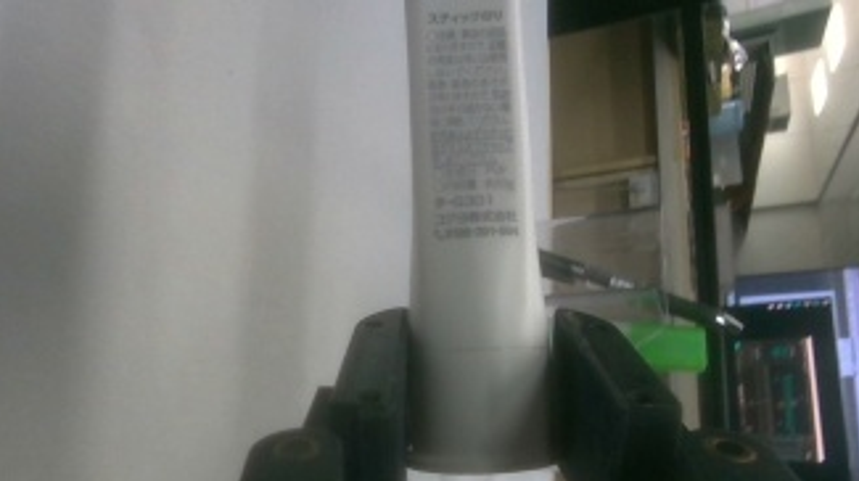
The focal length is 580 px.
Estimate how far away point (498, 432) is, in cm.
7.7
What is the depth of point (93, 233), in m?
0.122
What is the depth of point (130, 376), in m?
0.128
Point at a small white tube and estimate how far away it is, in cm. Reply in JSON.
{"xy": [474, 38], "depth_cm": 8.2}
